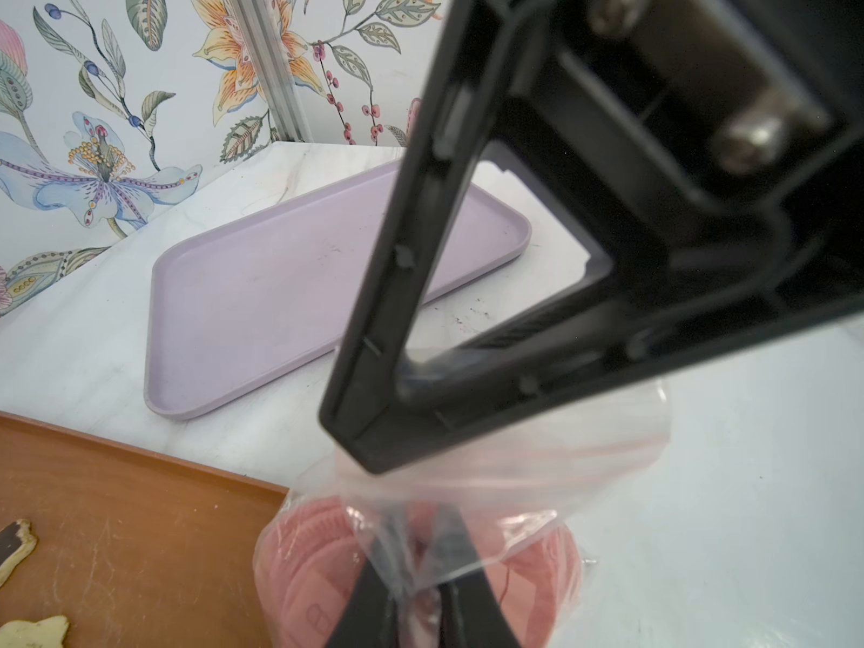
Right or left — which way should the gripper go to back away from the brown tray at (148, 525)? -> right
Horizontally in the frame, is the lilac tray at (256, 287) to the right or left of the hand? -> left
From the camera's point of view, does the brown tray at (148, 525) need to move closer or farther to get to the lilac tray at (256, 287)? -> farther
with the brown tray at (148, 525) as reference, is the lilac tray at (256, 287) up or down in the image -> up
